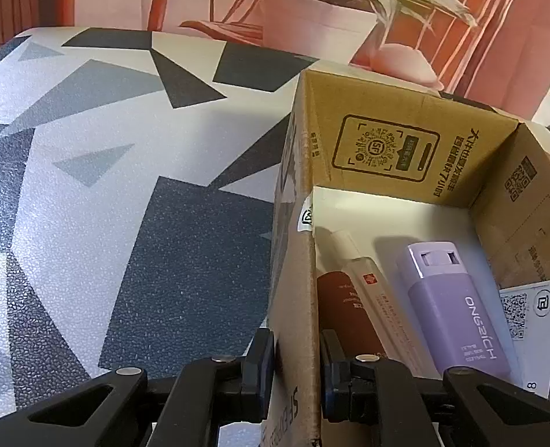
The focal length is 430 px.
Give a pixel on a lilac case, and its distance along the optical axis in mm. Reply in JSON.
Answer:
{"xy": [457, 309], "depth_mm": 218}

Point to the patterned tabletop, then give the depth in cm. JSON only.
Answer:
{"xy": [40, 204], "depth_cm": 24.8}

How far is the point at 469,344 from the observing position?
200mm

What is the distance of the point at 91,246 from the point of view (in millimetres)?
234

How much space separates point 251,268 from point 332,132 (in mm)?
99

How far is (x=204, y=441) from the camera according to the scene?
0.209ft

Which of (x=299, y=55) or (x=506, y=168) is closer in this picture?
(x=506, y=168)

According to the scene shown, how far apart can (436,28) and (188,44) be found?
0.287 m

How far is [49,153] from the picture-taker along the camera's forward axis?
0.929 feet

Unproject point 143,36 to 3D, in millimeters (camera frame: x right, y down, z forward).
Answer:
(-156, -217, 447)

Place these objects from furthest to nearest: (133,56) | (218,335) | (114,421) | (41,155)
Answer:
(133,56)
(41,155)
(218,335)
(114,421)

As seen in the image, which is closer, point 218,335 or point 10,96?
point 218,335

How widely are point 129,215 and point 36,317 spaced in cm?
8.9

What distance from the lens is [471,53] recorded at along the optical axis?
0.446 meters

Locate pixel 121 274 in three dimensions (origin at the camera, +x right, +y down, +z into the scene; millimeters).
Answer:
(-86, 28, 225)

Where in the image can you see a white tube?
[374,291]

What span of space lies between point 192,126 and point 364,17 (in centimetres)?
25.3

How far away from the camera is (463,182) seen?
0.920 feet

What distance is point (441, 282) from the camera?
0.758 ft

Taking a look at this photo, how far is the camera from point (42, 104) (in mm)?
324

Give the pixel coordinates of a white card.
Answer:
(535,321)
